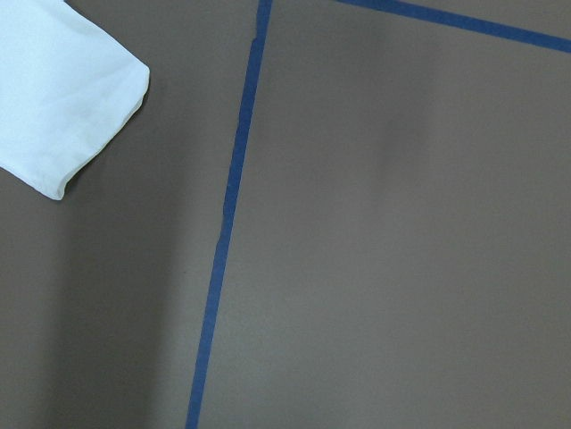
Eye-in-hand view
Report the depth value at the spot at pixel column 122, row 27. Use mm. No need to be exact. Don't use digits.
Three hundred nine millimetres.
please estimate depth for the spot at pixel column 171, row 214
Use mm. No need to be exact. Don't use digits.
Three hundred twenty-five millimetres.
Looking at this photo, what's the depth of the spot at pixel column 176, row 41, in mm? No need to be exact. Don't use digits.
Three hundred twelve millimetres.
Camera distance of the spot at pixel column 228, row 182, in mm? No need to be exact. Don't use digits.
Three hundred twenty-five millimetres.
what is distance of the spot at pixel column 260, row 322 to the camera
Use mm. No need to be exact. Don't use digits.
Three hundred thirty-eight millimetres.
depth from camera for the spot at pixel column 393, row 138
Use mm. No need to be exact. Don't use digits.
Three hundred twenty-nine millimetres.
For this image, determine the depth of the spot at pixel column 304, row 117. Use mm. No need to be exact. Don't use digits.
Three hundred twenty-three millimetres.
